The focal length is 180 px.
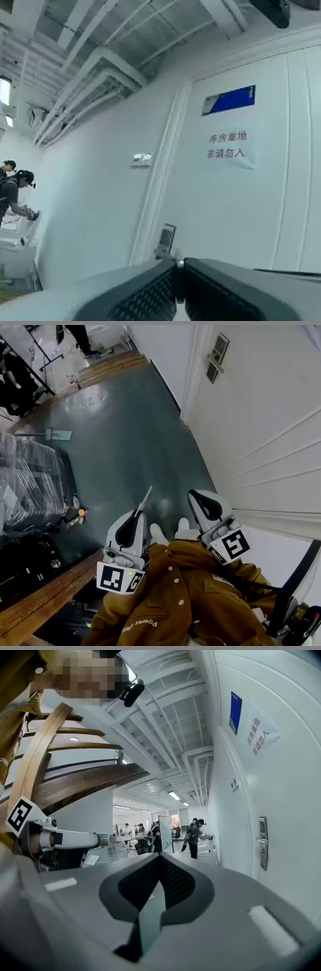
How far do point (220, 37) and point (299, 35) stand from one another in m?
0.579

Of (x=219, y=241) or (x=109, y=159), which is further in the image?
(x=109, y=159)

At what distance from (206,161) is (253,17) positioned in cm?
103.5

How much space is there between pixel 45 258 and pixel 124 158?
186.5cm

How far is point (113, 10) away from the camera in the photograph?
1283mm

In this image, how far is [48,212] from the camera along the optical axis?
99.18 inches

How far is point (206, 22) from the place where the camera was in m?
1.045

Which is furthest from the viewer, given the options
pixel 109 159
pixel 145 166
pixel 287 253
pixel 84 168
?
pixel 84 168

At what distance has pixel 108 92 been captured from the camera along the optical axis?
6.377ft

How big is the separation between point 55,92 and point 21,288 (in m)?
2.917

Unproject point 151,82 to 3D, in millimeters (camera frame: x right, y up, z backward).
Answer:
(-84, 682, -1564)

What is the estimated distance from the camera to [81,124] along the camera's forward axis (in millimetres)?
2777

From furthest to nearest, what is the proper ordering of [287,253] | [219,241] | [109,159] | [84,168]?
[84,168]
[109,159]
[219,241]
[287,253]

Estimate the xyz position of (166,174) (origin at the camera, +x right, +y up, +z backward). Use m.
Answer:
(0.029, -0.075, -0.984)

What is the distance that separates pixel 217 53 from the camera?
1073 millimetres

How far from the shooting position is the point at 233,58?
0.924 m

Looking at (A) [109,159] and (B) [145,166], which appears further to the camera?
(A) [109,159]

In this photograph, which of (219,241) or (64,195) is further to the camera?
(64,195)

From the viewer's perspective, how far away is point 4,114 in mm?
3372

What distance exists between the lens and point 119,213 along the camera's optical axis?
1160mm

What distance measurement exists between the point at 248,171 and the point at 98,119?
1.971 m

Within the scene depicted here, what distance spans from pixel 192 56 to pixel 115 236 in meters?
1.359

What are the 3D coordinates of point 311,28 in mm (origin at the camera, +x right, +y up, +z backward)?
(697, 642, -614)
